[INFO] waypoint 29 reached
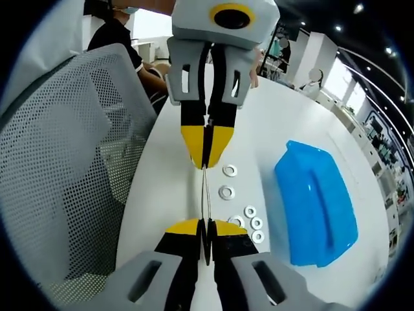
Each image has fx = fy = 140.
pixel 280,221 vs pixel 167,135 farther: pixel 167,135
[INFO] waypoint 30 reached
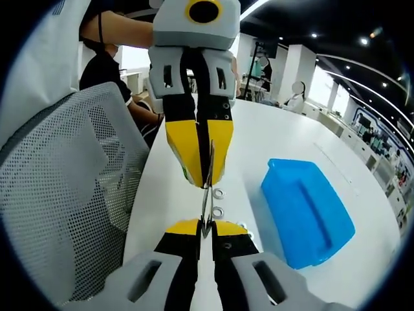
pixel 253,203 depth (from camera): 19.2 centimetres
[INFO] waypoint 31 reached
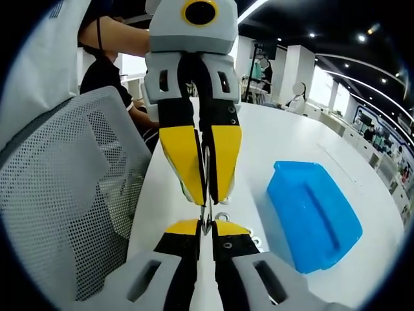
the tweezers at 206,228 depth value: 11.1 centimetres
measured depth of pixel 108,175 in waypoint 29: 15.5 centimetres
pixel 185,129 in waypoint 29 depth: 11.7 centimetres
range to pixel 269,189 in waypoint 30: 19.2 centimetres
